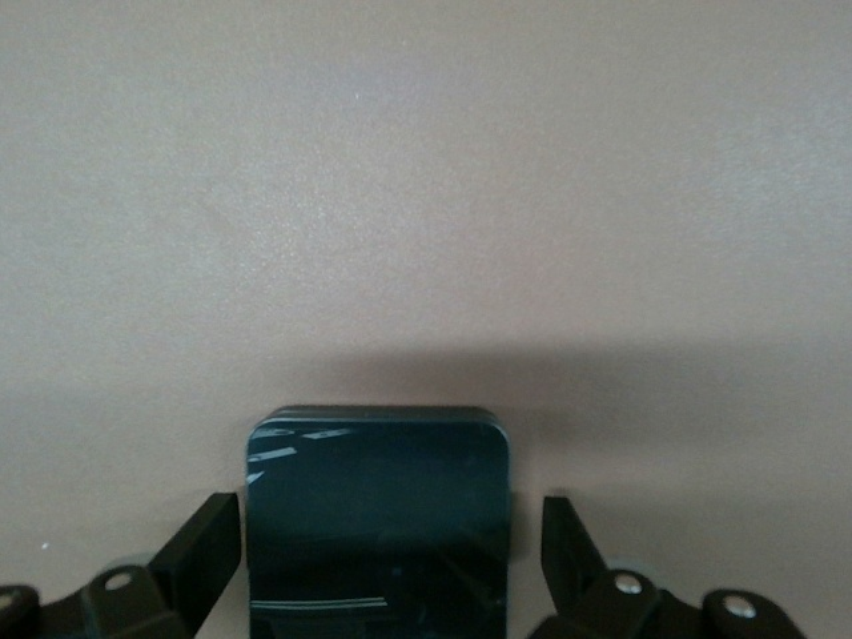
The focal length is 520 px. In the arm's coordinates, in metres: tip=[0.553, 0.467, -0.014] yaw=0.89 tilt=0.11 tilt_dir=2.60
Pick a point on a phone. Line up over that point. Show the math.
Phone: at (378, 525)
Where the gripper would land: (395, 509)
Error right in the image: about -0.003 m
Error up in the image: about 0.005 m, ignoring height (the point only appears below the landing spot because of the viewpoint)
Image right, in the arm's axes = (cos(yaw), sin(yaw)) = (cos(0.89), sin(0.89)) = (0.629, 0.777)
Image up, in the arm's axes = (-sin(yaw), cos(yaw)) = (-0.777, 0.629)
Move = error right * image right + error up * image up = -0.003 * (0.629, 0.777) + 0.005 * (-0.777, 0.629) = (-0.006, 0.001) m
New position = tip + move = (0.553, 0.467) + (-0.006, 0.001) = (0.547, 0.468) m
Distance to move = sqrt((-0.006)^2 + 0.001^2) = 0.006 m
Lined up before moving (within 0.02 m)? 0.006 < 0.02, so yes
